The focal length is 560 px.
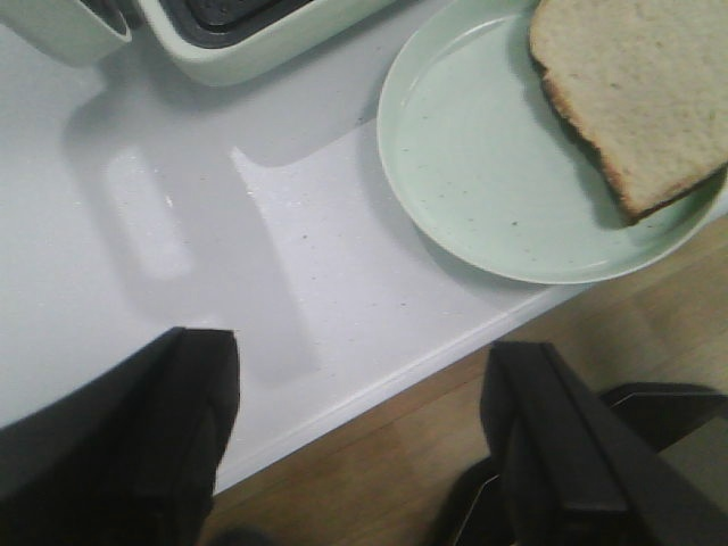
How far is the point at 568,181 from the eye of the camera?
0.303 m

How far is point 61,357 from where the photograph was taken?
305 mm

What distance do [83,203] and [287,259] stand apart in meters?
0.131

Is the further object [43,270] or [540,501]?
[43,270]

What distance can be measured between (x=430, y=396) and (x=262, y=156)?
2.519 ft

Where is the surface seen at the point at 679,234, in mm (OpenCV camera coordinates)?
(156, -6, 279)

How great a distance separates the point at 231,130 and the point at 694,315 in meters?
0.961

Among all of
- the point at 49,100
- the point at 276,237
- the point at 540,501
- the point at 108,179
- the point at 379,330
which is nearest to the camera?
the point at 540,501

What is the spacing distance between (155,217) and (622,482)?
302mm

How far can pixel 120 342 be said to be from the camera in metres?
0.305

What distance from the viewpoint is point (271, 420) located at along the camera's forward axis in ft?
0.935

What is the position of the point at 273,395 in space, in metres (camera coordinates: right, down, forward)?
(-0.047, 0.076, 0.289)

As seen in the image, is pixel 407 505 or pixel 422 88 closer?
pixel 422 88

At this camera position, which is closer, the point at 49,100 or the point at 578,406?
the point at 578,406

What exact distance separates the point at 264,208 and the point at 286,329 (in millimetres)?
72

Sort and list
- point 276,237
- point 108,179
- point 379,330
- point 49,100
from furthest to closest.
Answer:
point 49,100
point 108,179
point 276,237
point 379,330

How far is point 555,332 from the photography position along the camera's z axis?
1020 millimetres

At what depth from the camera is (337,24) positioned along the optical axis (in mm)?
313

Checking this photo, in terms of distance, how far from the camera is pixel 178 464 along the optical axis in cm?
7.8

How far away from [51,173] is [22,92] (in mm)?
67

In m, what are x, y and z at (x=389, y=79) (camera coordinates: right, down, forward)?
(0.014, -0.094, 0.313)

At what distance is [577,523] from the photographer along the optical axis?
72mm

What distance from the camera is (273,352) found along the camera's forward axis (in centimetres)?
29.6
